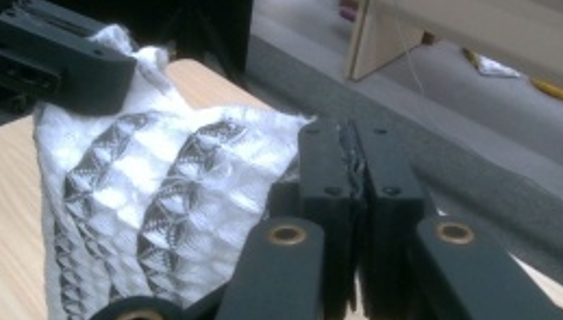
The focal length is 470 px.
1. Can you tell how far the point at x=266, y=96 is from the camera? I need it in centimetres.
About 176.6 centimetres.
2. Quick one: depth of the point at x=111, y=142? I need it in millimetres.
About 148 millimetres.
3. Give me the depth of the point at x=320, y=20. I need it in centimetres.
About 227.1 centimetres.
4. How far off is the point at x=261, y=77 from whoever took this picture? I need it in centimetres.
About 185.2 centimetres.
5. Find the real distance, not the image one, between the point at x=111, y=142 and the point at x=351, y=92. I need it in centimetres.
About 173.4 centimetres.
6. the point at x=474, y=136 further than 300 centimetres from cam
No.
